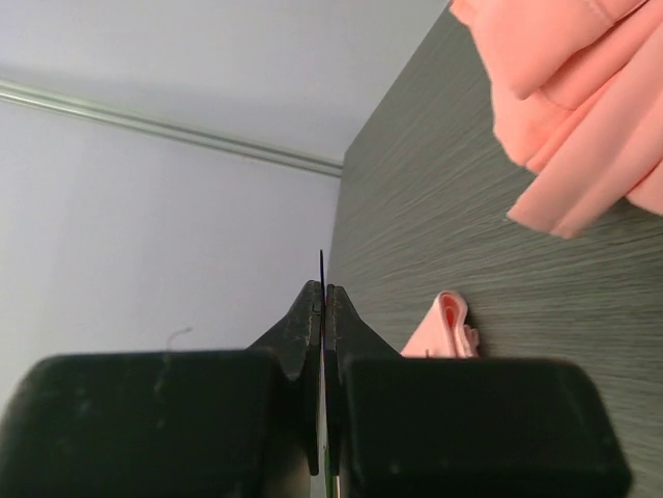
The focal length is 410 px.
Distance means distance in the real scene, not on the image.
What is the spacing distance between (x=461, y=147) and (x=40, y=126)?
2.519 ft

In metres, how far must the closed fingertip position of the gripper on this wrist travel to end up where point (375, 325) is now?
0.312

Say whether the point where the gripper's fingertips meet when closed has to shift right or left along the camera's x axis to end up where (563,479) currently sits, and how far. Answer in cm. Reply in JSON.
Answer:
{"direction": "right", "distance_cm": 1.9}

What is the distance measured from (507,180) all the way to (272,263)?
0.583 metres

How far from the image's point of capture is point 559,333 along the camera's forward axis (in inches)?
7.77

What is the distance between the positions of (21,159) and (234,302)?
1.502 ft

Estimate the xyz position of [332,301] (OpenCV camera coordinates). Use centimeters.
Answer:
(0.0, 1.7, 12.7)

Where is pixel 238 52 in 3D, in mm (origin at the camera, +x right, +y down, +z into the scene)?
(-127, -263, 542)

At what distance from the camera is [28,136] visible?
0.726 m

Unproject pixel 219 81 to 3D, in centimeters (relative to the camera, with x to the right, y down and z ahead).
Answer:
(-17.3, -25.4, 61.4)

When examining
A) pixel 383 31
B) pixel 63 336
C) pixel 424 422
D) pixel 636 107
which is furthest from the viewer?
pixel 63 336

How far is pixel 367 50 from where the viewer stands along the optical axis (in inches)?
19.94

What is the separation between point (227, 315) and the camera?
0.759 m

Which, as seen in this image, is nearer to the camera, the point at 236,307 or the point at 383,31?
the point at 383,31

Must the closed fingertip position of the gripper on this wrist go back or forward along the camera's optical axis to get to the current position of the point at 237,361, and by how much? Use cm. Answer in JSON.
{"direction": "back", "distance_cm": 11.4}

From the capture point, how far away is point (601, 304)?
7.00 inches

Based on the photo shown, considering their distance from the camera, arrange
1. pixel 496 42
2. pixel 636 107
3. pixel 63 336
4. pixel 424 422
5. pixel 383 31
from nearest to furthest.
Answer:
pixel 424 422 < pixel 636 107 < pixel 496 42 < pixel 383 31 < pixel 63 336

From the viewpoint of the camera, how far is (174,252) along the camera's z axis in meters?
0.755

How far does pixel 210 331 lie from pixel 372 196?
40.7cm

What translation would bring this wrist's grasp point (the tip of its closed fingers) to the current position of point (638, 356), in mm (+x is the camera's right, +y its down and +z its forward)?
(123, 24, 8)

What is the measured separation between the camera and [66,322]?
69.6 centimetres

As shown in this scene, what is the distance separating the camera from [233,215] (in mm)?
790

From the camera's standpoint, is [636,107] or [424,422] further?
[636,107]

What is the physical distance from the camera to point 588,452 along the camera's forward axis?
30 millimetres

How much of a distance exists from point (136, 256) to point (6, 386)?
11.26 inches

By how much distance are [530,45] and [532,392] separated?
17.4 cm

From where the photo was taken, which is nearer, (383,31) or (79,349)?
(383,31)
